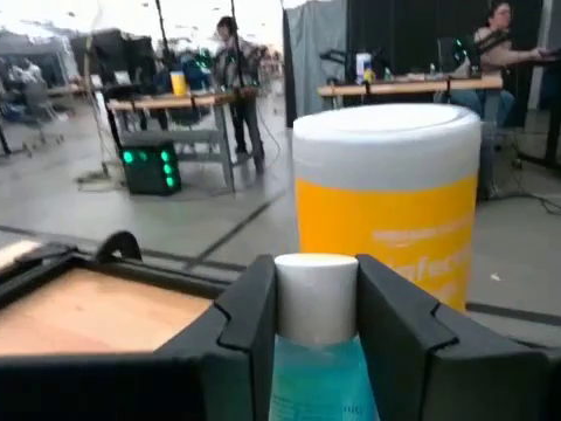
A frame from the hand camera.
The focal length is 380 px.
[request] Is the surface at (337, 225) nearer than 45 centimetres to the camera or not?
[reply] Yes
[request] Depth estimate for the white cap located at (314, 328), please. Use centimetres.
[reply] The white cap located at (314, 328) sits about 9.1 centimetres away.
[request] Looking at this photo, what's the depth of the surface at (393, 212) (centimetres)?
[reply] The surface at (393, 212) sits about 19.0 centimetres away.
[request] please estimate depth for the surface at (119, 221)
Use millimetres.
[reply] About 3021 millimetres.
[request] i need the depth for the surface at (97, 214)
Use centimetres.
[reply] Depth: 319.1 centimetres.
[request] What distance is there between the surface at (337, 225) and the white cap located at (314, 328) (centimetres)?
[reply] I get 11.7 centimetres.
